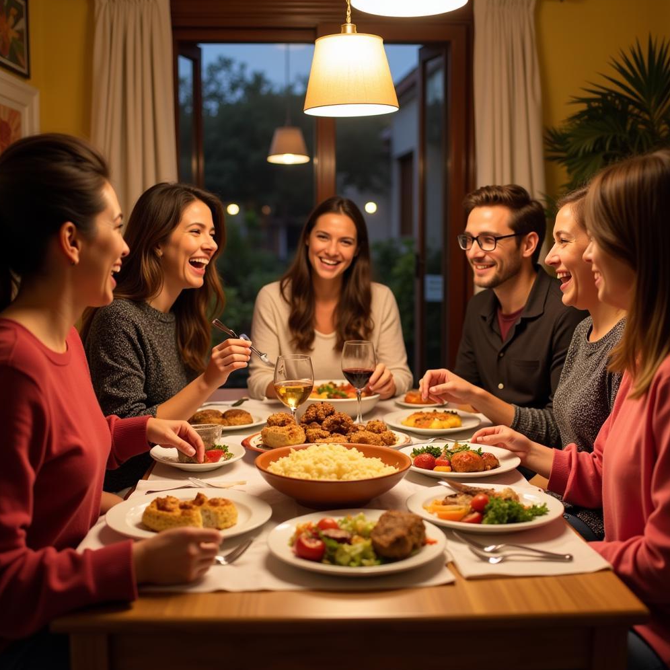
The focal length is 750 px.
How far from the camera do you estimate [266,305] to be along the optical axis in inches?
136

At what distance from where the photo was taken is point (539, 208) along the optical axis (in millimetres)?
3220

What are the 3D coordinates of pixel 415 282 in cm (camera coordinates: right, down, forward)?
(54, -35, 499)

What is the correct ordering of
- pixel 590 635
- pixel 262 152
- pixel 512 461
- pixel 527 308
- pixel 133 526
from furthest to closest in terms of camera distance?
pixel 262 152 > pixel 527 308 > pixel 512 461 > pixel 133 526 > pixel 590 635

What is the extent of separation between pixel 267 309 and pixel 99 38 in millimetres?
2042

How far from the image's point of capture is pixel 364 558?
1.22m

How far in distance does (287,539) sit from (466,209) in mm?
2338

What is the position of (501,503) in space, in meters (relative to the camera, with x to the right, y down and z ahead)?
(0.31, 0.32, 1.41)

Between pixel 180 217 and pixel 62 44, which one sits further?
pixel 62 44

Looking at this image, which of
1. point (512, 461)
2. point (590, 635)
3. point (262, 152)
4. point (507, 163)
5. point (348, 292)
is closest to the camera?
point (590, 635)

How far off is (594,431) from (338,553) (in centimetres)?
111

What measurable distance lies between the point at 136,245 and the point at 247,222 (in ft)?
10.4

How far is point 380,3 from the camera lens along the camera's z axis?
2.25 m

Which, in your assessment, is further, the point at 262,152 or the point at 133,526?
the point at 262,152

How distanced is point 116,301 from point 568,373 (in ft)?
4.82

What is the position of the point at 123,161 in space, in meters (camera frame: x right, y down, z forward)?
(-1.23, -1.01, 4.33)

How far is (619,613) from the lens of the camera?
110cm

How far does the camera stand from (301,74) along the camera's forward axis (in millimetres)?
5233

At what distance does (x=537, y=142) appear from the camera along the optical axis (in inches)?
172

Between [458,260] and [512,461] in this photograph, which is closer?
[512,461]

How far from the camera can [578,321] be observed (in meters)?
2.80

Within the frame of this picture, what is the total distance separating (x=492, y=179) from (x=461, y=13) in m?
1.01

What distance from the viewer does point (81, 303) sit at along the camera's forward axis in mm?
1483
